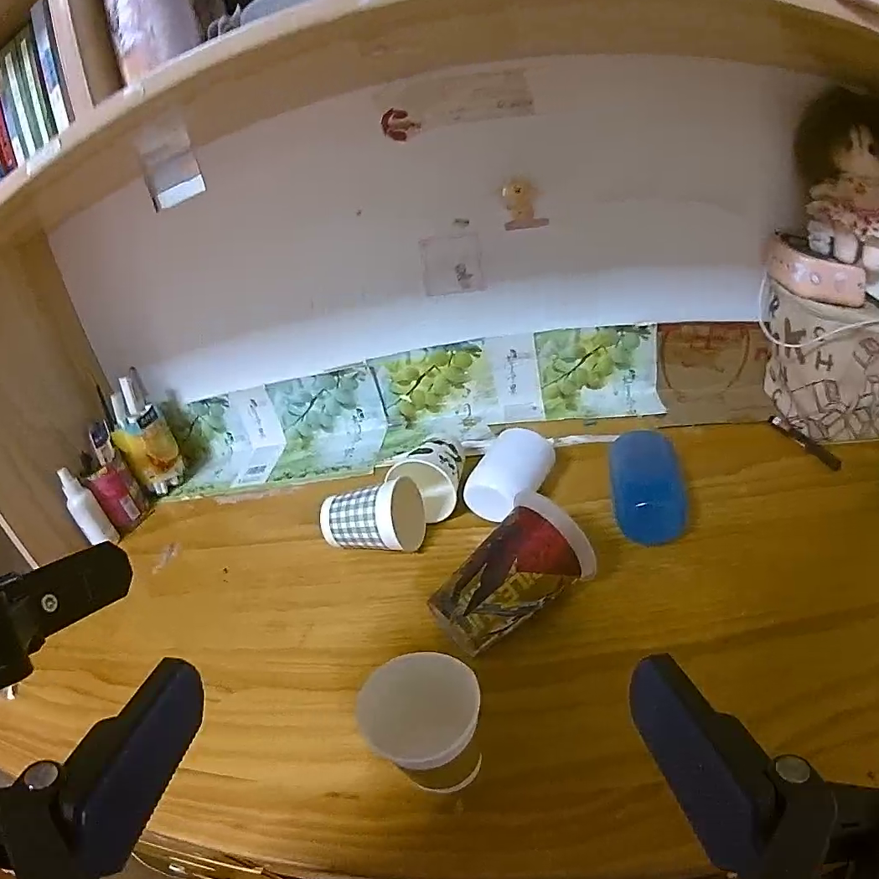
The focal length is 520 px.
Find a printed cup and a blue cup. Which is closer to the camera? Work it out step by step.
Printed cup: at (508, 578), depth ≈ 36.1 cm
Blue cup: at (648, 485), depth ≈ 40.8 cm
Depths: 36.1 < 40.8
Answer: printed cup
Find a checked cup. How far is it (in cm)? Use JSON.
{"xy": [374, 514], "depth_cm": 46.2}
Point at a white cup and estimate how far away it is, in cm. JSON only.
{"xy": [421, 715], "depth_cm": 27.2}
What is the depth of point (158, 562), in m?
0.582
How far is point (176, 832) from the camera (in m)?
0.308
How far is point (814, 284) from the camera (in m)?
0.388
